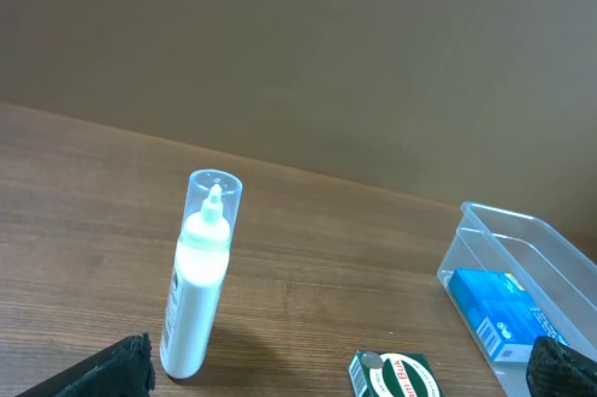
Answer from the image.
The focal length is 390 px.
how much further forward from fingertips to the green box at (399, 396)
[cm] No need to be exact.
Approximately 12cm.

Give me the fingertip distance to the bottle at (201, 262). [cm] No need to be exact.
Close to 15cm.

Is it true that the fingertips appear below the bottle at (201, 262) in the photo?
Yes.

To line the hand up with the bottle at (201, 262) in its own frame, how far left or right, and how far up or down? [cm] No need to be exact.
It's 8cm left and 5cm down in the gripper's frame.

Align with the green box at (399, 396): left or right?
That's right.

